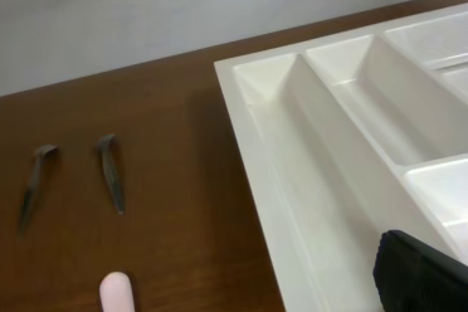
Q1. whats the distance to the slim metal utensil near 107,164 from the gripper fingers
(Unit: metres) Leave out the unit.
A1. 0.333

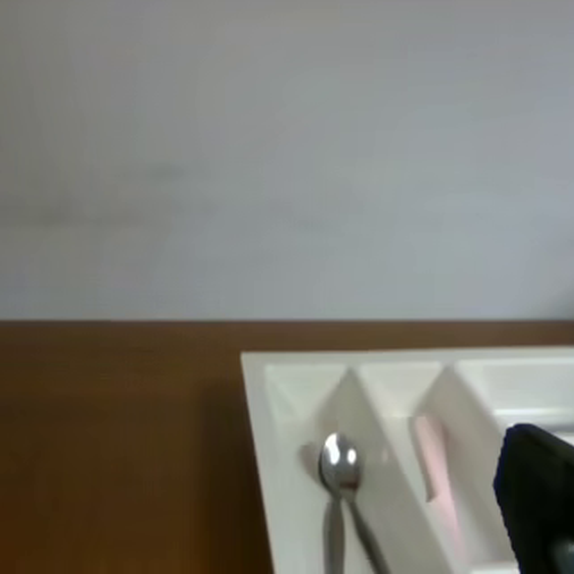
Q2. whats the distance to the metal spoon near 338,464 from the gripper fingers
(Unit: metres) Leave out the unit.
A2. 0.346

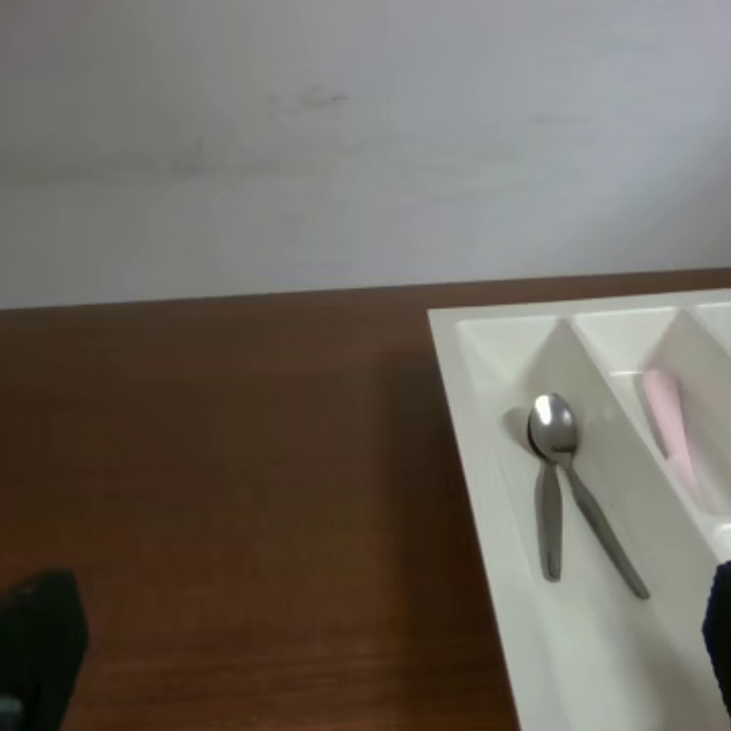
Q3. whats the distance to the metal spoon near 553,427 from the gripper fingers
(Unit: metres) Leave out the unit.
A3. 0.305

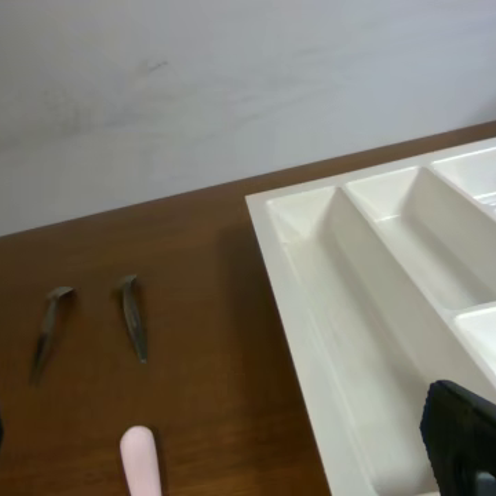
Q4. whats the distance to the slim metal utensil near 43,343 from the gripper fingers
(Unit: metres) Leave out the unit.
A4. 0.348

